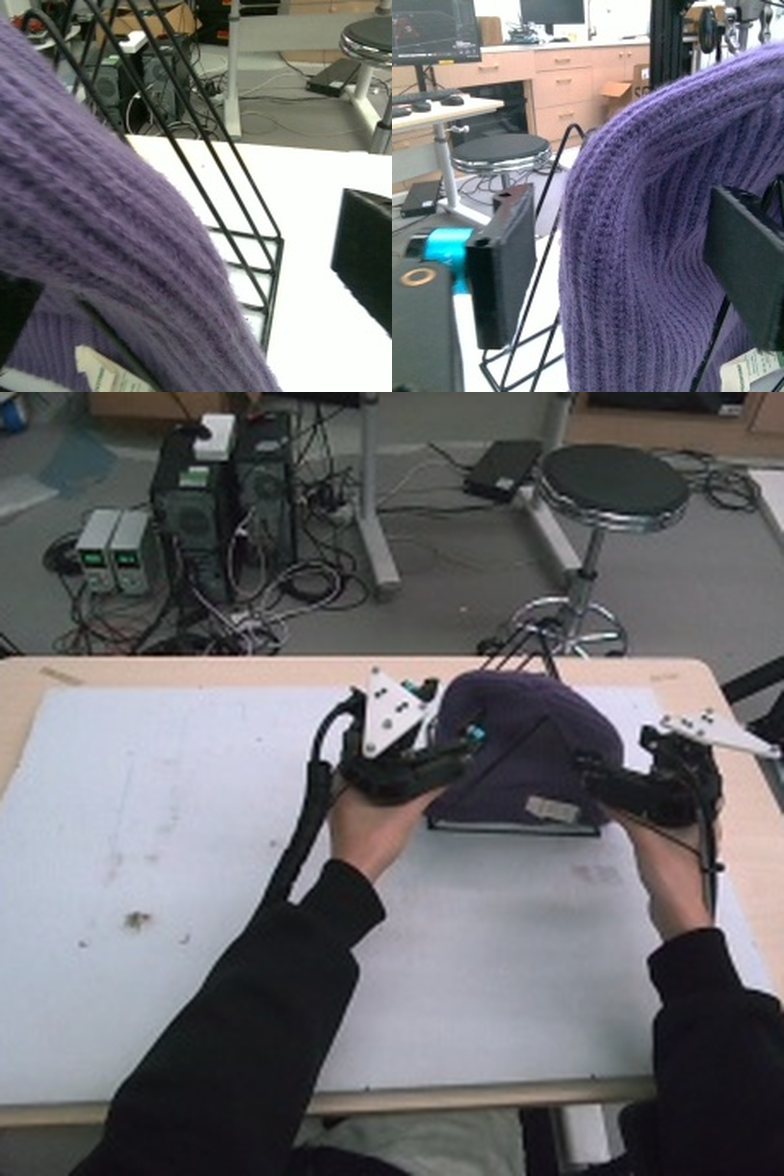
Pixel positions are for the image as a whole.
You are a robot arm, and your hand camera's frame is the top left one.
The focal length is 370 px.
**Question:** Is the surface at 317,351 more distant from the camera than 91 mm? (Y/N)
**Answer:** Y

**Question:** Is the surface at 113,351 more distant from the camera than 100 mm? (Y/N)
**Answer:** Y

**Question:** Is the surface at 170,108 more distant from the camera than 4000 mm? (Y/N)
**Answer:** N

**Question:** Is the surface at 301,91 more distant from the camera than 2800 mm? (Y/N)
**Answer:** N

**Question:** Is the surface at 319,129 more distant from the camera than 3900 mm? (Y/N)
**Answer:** N

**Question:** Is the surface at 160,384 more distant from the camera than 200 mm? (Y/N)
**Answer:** N

